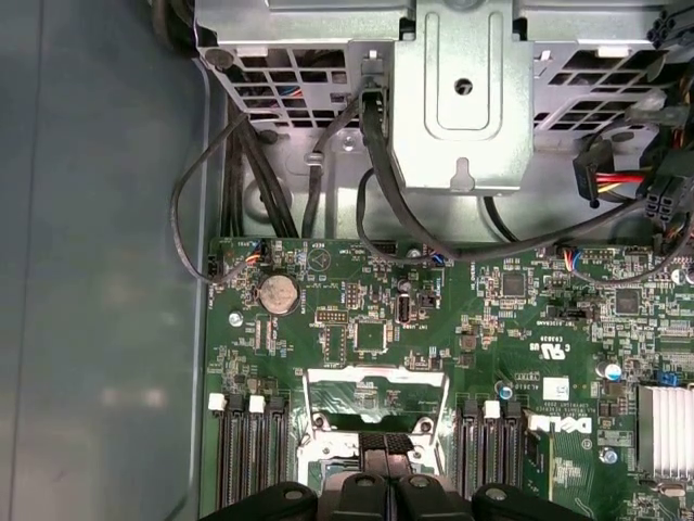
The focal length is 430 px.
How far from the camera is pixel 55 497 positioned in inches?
4.92

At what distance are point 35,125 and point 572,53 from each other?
0.175 m

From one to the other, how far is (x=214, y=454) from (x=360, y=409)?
0.081 meters

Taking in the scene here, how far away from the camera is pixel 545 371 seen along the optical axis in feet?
0.723

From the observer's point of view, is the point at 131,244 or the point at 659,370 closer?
the point at 131,244

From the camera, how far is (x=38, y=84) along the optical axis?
110mm

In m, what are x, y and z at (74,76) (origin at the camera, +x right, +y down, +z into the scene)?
(-0.080, -0.056, 0.125)

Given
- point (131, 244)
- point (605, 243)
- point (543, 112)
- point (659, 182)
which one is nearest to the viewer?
point (659, 182)

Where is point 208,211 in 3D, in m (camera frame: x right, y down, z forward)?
(-0.075, -0.030, 0.233)

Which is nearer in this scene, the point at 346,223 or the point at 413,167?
the point at 413,167

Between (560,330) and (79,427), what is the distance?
21.4cm

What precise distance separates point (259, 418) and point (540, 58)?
0.672 ft

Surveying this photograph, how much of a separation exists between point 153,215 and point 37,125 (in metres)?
0.069

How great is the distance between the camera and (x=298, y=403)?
22.6 centimetres

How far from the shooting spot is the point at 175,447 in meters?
0.203

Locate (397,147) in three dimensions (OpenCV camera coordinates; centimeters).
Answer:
(1.7, -4.1, 14.8)

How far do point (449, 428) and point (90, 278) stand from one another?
17.8 centimetres

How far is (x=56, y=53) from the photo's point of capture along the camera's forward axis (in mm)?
117

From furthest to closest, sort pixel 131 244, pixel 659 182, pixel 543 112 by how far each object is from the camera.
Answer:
pixel 543 112, pixel 131 244, pixel 659 182

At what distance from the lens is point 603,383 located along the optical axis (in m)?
0.218

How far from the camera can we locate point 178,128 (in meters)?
0.198

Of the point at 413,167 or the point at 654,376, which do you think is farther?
the point at 654,376

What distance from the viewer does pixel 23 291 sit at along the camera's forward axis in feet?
0.359
